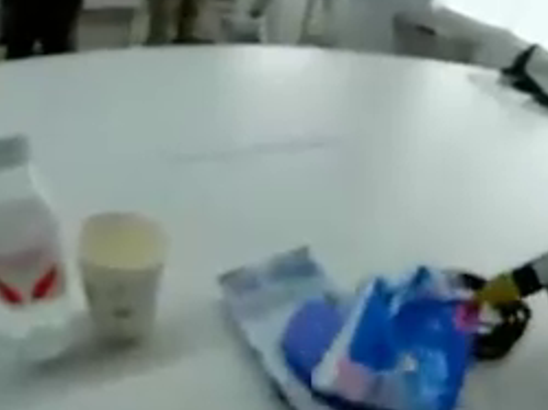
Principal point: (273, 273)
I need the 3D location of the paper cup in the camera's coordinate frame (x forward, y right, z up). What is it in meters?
(0.296, -0.100, -0.004)
